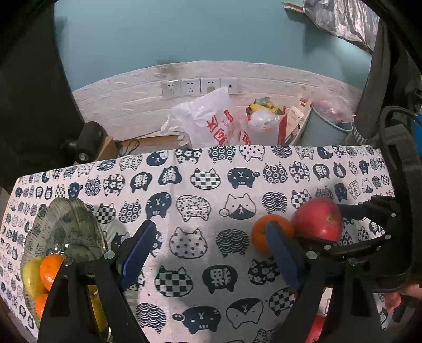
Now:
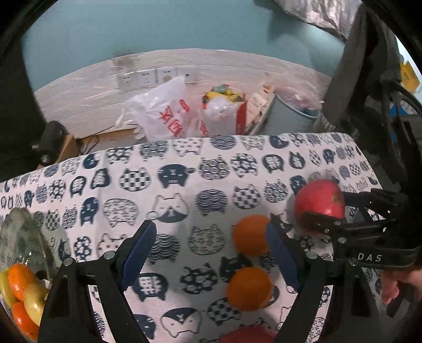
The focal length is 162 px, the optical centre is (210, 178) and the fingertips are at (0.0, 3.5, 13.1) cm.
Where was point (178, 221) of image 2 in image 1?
[247, 218]
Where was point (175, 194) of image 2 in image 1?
[244, 194]
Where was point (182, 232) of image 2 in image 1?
[251, 228]
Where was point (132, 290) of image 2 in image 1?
[203, 283]
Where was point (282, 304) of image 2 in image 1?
[327, 297]
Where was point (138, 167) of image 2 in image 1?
[208, 168]
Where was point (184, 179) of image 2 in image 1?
[250, 181]
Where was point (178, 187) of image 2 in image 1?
[246, 188]
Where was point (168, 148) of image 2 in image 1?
[235, 153]
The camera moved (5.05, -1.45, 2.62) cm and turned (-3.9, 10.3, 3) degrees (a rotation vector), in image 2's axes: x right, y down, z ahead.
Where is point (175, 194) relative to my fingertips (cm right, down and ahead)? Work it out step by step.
Same point in image 1: (244, 194)
Lens distortion: small
With the camera's turn undone = (244, 194) rotated by (3.9, -10.3, -3) degrees = (215, 182)
Shift in x = 215 - 175 = 40 px
Pixels from centre = 215 - 210 = 5 px
Depth = (focal length * move right - pixels from centre * move ahead) / shift = (162 * 5.05 - 5 * 2.62) / 40 = (818.1 - 13.1) / 40 = 805 / 40 = 20.1 cm
Right of the camera = (x - centre x) * depth / focal length = (175 - 210) * 20.1 / 162 = -4.3 cm
Down from the camera = (y - centre y) * depth / focal length = (194 - 178) * 20.1 / 162 = 2.0 cm
Offset = (right, down, depth) - fingertips = (-4.3, 2.0, 20.1) - (0.0, 3.5, 13.1) = (-4.3, -1.5, 7.0) cm
Is that point where the fingertips would close? no
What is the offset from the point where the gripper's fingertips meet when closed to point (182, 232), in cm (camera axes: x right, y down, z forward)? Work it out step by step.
Same point in image 1: (251, 228)
Lens distortion: too large to triangulate
Estimated depth ≈ 17.5 cm
Right of the camera ≈ -3.1 cm
Down from the camera ≈ 6.2 cm
Offset = (right, down, depth) - fingertips = (-3.1, 6.2, 17.5) - (0.0, 3.5, 13.1) = (-3.1, 2.7, 4.4) cm
Is that point where the fingertips would close? no
